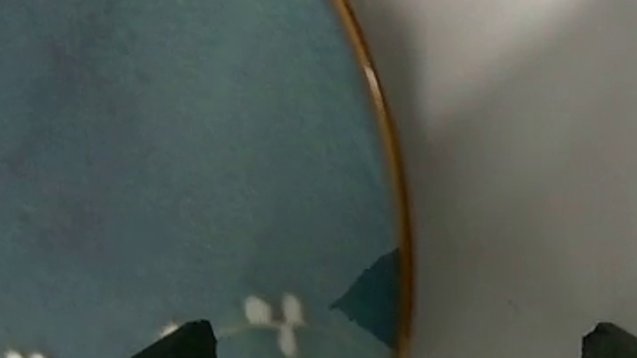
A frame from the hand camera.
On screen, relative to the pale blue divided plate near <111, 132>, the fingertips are lower.
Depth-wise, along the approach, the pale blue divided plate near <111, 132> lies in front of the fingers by 4.8 centimetres.
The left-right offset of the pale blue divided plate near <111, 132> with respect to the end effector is 6.9 centimetres to the left.
